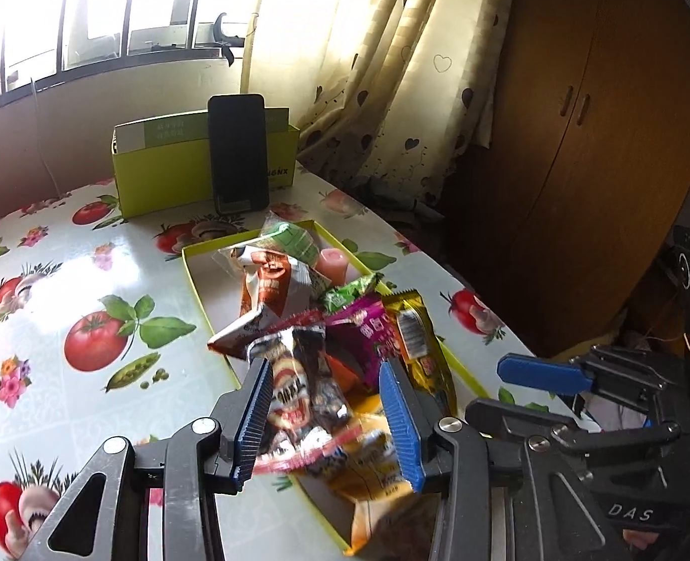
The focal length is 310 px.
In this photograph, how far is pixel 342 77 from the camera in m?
0.609

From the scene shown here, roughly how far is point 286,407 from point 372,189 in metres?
0.693

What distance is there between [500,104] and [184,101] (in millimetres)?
867

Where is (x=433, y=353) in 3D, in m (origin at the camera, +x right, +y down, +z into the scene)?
(0.058, 0.047, 0.191)

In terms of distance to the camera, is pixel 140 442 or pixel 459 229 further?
pixel 459 229

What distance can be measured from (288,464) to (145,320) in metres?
0.187

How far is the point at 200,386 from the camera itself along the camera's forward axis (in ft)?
0.661

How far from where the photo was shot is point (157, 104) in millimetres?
456

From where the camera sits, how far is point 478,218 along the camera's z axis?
3.025ft

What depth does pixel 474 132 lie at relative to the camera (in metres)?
0.827

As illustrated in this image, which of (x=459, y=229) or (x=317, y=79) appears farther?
(x=459, y=229)

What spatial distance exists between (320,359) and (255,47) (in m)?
0.558

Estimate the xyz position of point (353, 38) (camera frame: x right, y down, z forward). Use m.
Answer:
(0.030, -0.539, 0.531)

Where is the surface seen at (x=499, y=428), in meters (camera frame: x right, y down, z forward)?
(0.072, 0.066, 0.116)

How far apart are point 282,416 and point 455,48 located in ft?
2.908

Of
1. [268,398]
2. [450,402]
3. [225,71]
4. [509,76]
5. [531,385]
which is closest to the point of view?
[268,398]

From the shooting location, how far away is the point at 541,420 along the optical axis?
0.103m

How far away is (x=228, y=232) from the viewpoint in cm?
35.1

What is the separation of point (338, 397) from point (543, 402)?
24.4 cm

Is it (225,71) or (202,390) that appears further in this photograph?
(225,71)

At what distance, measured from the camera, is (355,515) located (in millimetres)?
123

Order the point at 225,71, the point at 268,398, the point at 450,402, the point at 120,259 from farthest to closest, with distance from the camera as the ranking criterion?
the point at 225,71, the point at 120,259, the point at 450,402, the point at 268,398

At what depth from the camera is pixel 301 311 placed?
20.5 centimetres
